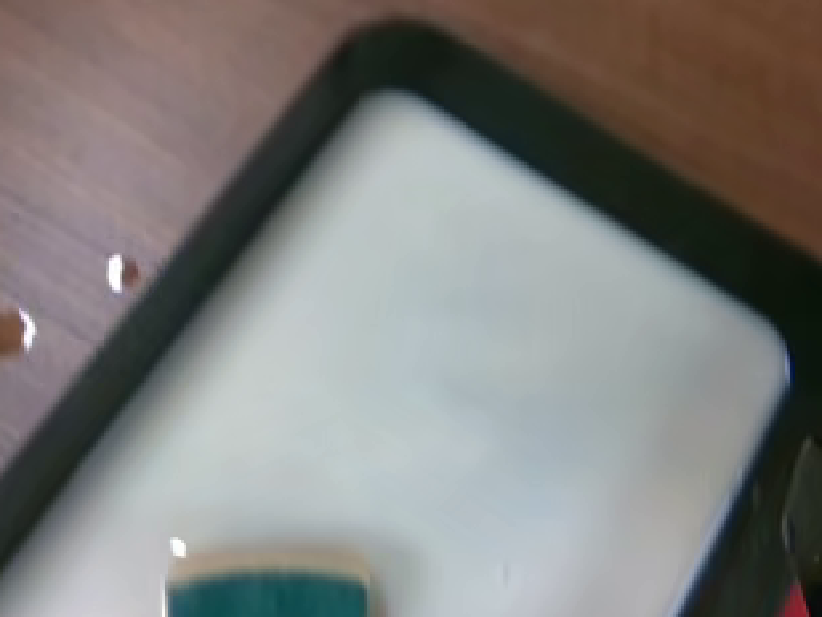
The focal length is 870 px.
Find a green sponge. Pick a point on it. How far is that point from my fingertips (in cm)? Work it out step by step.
Where the fingertips would meet: pixel (351, 488), depth ~ 9.5 cm
Green sponge: pixel (256, 605), depth ~ 24.6 cm
Forward = object depth - fingertip depth = 24.6 - 9.5 = 15.1 cm
Right of the fingertips ~ -2.9 cm
Down from the fingertips ~ 8.7 cm
Distance = sqrt(forward**2 + right**2 + down**2) = sqrt(15.1**2 + (-2.9)**2 + 8.7**2) = 17.7 cm
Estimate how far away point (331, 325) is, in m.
0.278
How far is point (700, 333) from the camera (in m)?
0.283
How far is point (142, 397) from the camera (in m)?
0.267
